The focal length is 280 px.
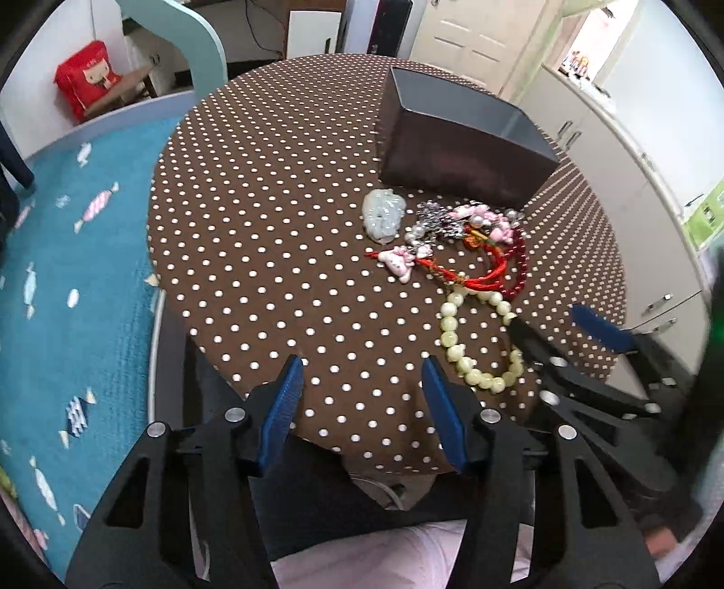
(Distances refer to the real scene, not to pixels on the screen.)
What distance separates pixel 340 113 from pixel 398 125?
0.409 feet

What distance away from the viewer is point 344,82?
11.28 inches

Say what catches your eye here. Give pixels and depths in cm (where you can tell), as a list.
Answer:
- pale jade pendant (383, 215): 18.7 cm
- dark open box (453, 154): 17.8 cm
- red cord (480, 281)
- cream bead bracelet (449, 324)
- red bag (86, 77)
- dark red bead bracelet (521, 272)

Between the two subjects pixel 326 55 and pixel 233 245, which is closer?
pixel 233 245

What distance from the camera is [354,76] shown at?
0.301m

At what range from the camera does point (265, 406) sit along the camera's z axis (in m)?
0.084

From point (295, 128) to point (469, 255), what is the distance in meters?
0.194

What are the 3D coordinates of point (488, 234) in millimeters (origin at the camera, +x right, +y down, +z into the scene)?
(99, -45, 199)

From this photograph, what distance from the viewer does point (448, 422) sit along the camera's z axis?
8.4 centimetres

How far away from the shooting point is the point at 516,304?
0.611 ft

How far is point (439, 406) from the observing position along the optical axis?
96mm

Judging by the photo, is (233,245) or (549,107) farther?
(549,107)

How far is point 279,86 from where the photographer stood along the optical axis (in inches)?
10.28

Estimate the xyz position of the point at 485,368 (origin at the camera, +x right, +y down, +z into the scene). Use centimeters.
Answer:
(7.9, 4.8, 16.0)

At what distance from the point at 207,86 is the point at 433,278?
2.641 ft

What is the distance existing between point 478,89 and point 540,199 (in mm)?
288

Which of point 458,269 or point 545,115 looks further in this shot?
point 545,115

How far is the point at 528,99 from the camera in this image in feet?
2.981
